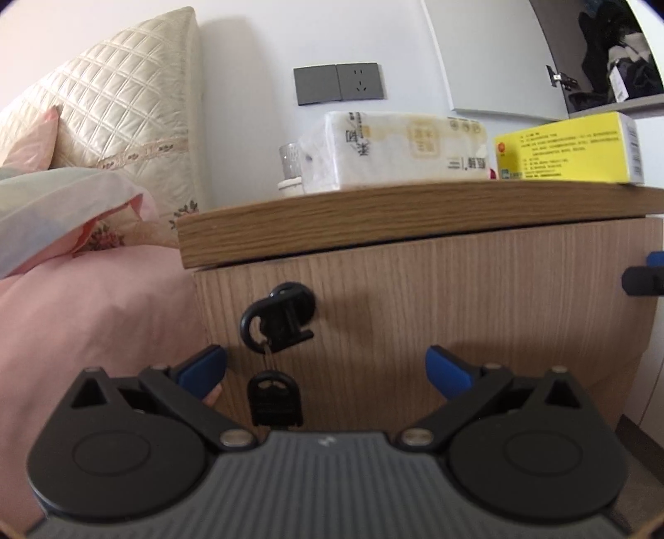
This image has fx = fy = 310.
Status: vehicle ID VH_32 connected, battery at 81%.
Could you tell me how far apart the pink bed located at 91,315 and the yellow box located at 568,149 really are in m?
Answer:
0.390
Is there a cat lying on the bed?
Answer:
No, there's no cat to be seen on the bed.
What's the camera depth reading for the black key located at 279,319 in m?
Answer:
0.132
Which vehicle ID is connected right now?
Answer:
The connected vehicle ID is VH_32.
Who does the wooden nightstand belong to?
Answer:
The photo doesn't show who owns the nightstand.
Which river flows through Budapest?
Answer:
The Danube.
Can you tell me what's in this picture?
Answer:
A black gripper with blue pads faces a wooden nightstand with a black key in its drawer lock, a yellow box and a soft white package on top, and a bed with pink bedding beside it.
